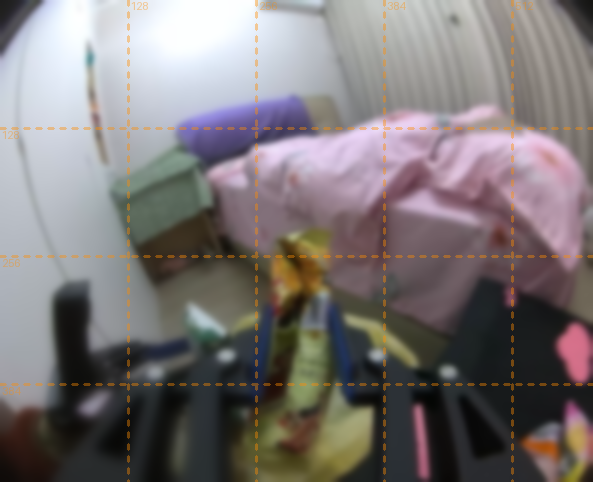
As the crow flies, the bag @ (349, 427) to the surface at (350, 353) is 0.134 meters.
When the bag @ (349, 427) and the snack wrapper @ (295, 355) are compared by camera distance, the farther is the bag.
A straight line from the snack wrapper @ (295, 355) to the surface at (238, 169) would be 1.412 meters long.
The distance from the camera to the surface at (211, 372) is 0.065 meters.
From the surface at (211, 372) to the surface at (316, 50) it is 2.891 meters.
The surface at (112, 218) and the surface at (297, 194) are 1.155 meters apart.
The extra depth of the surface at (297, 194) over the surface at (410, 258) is 0.076 meters.
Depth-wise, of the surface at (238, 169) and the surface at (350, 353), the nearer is the surface at (350, 353).
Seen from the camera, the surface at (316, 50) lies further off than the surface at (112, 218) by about 0.963 meters.
